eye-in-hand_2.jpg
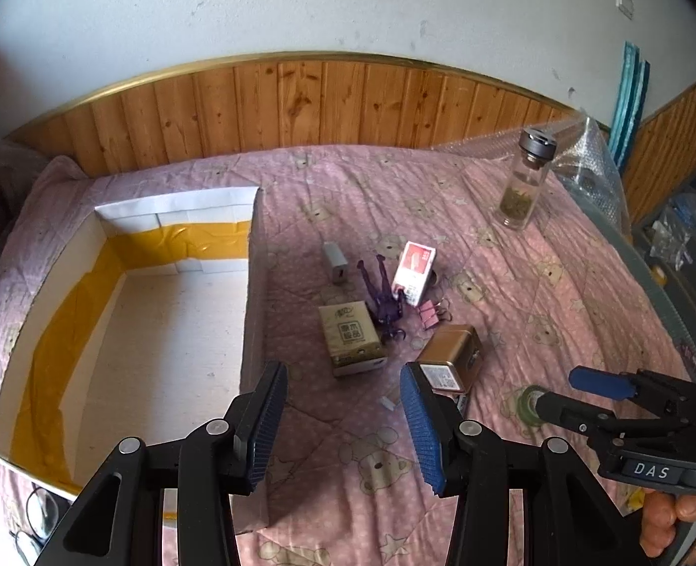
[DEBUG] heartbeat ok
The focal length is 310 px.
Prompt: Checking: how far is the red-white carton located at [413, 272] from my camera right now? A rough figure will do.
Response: 35 cm

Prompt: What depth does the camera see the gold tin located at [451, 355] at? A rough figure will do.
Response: 26 cm

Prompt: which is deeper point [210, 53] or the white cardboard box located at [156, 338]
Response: Point [210, 53]

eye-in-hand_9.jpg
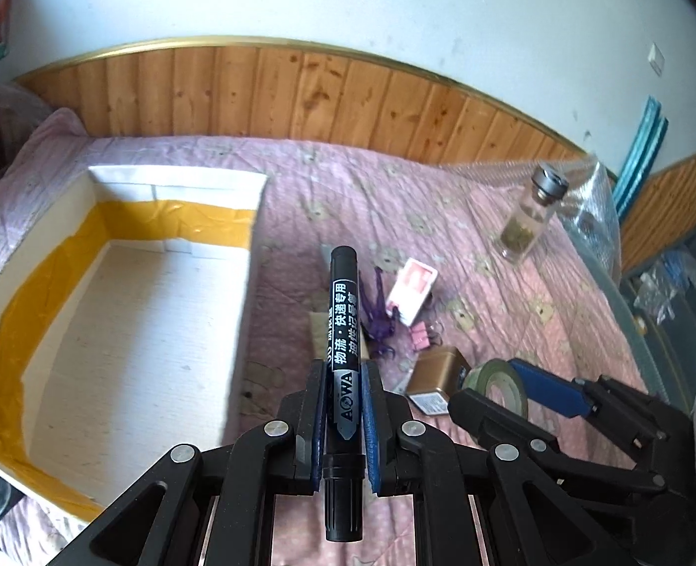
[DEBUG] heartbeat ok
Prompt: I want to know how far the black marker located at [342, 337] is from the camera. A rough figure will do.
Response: 13 cm

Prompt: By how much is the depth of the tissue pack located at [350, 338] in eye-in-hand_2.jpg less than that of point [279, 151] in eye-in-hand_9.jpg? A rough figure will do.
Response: 27 cm

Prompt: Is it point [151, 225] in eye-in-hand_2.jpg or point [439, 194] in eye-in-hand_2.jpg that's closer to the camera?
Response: Point [151, 225] in eye-in-hand_2.jpg

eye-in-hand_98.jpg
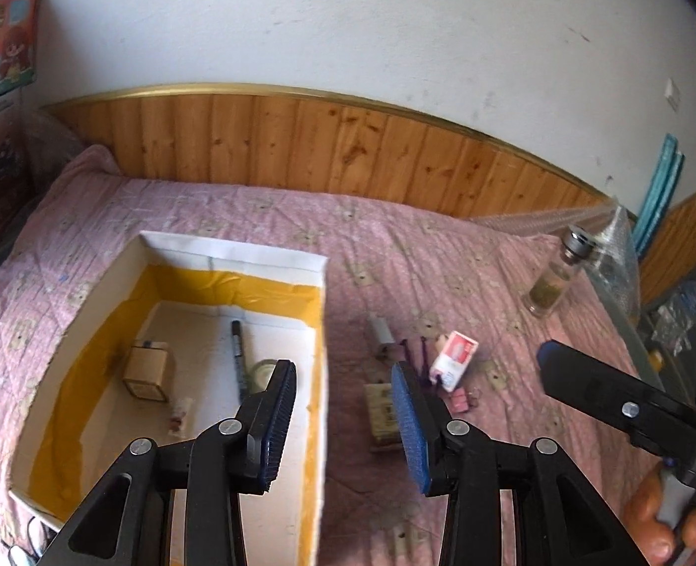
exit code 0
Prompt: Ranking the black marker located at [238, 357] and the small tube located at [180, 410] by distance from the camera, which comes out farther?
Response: The black marker

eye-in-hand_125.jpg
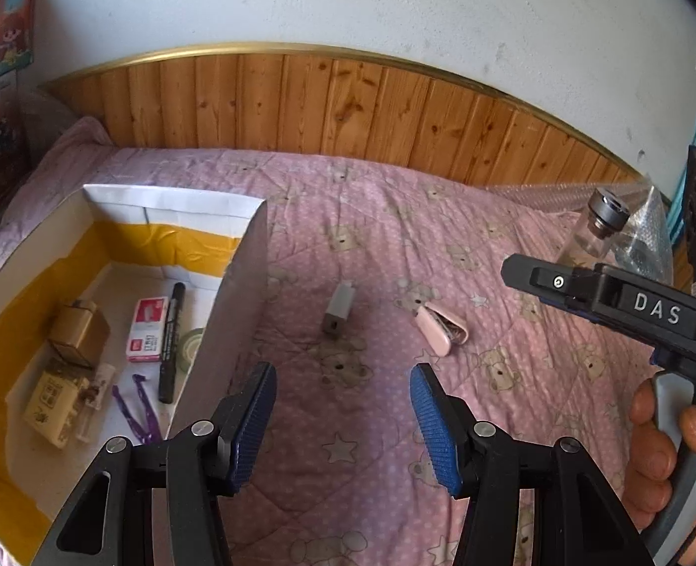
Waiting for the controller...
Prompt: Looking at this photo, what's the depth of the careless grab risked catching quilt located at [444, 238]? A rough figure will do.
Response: 45 cm

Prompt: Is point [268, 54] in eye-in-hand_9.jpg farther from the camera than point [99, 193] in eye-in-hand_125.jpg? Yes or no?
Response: Yes

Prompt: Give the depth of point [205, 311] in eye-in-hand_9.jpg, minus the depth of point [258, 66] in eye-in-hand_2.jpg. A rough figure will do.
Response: -20 cm

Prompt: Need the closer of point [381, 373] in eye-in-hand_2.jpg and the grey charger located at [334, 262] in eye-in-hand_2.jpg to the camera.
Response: Point [381, 373] in eye-in-hand_2.jpg

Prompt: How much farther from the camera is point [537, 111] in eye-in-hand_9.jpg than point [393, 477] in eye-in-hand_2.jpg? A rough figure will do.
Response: 36 cm

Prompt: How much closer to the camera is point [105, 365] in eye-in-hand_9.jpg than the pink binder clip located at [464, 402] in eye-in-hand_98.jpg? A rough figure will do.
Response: 12 cm

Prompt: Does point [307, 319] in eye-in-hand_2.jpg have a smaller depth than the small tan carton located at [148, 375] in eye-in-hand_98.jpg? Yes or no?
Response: No

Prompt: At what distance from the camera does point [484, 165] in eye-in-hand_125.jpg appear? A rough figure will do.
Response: 58 cm

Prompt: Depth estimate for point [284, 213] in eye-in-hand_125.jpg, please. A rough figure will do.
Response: 43 cm

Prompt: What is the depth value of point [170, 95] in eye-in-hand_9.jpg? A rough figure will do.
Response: 49 cm

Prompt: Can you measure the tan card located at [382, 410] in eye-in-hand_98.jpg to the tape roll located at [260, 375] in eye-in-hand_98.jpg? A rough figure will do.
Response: 14 cm

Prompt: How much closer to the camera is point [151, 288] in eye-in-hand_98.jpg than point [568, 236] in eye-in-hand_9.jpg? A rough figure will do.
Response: 35 cm

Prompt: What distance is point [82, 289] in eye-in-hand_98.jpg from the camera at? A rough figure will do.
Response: 34 cm

